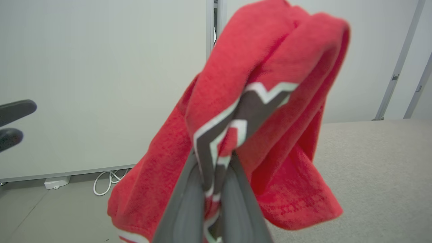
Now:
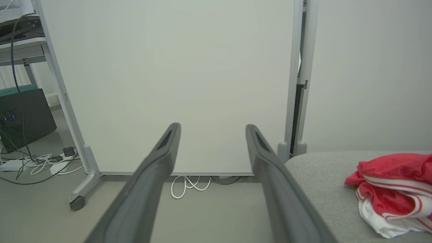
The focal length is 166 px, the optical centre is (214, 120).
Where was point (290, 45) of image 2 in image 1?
[204, 38]
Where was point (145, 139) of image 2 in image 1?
[55, 135]
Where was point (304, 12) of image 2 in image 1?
[215, 7]
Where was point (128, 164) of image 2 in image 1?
[35, 166]
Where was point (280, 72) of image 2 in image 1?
[197, 62]
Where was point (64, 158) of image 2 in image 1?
out of view
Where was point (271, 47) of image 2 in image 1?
[187, 38]
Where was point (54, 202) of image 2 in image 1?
out of view
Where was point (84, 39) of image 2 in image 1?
out of view
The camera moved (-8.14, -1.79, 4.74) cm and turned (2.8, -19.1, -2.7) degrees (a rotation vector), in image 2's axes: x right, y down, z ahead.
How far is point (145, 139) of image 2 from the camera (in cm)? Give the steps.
Match in image 1: (55, 135)
Lens distortion: too large to triangulate
Estimated depth ~ 78.3 cm
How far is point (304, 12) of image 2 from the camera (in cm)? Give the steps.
Match in image 1: (215, 7)
Lens distortion: too large to triangulate
Estimated depth ~ 54.7 cm
